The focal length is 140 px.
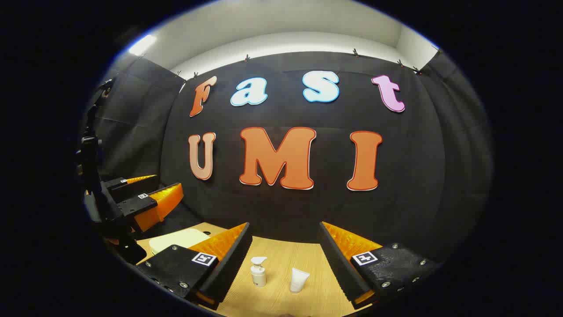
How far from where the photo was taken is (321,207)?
1.994 feet

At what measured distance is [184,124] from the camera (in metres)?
0.862

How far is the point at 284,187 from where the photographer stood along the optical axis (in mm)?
651

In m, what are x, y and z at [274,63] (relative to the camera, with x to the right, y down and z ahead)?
(-0.046, -0.662, 0.642)

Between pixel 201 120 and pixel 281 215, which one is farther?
pixel 201 120

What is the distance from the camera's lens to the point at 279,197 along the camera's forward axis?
0.664 m

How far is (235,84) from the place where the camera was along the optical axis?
28.31 inches

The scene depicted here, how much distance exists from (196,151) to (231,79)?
0.587m

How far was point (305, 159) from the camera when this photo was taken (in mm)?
609

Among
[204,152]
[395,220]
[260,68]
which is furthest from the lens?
[204,152]

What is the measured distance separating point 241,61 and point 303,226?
1215mm

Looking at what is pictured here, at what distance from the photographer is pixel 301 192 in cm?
62.8

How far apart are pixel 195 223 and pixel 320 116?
1.208 meters

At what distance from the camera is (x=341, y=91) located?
549mm

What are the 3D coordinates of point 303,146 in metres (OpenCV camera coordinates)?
(0.094, -0.078, 0.607)

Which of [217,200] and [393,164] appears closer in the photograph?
[393,164]

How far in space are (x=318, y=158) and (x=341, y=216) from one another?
1.097 ft

